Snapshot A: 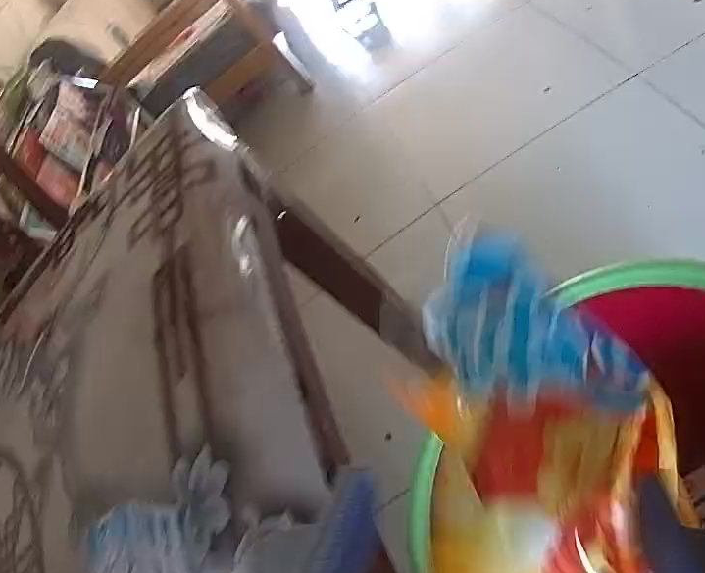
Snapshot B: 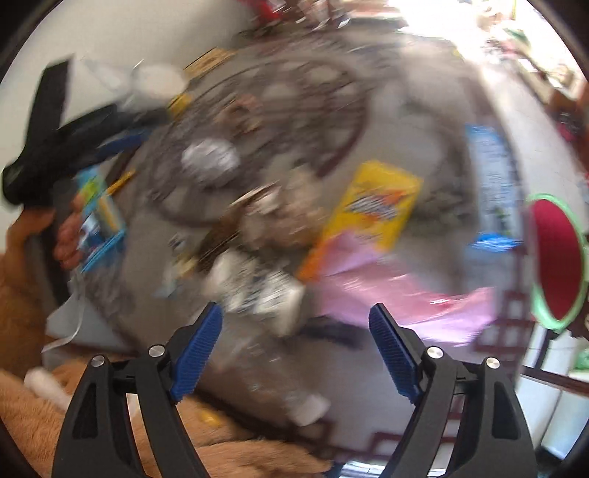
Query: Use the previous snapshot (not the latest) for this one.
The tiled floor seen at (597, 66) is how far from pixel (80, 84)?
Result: Roughly 5.5 ft
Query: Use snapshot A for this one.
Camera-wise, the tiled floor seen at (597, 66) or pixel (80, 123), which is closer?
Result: The tiled floor seen at (597, 66)
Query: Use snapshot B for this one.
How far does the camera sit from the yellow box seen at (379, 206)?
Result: Roughly 0.6 ft
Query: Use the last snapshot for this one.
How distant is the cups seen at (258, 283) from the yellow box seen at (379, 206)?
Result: Roughly 0.4 ft
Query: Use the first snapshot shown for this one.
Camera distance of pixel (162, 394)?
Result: Roughly 1.3 ft
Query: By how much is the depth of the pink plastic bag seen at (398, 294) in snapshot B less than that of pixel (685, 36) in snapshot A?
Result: 3.7 ft
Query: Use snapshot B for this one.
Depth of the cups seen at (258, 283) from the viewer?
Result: Roughly 0.6 ft
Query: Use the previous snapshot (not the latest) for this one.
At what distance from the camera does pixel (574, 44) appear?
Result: Roughly 4.9 ft
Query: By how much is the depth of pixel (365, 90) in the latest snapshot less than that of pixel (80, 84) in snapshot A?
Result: 5.2 ft
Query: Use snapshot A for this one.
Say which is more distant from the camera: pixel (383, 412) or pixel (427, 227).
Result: Pixel (427, 227)
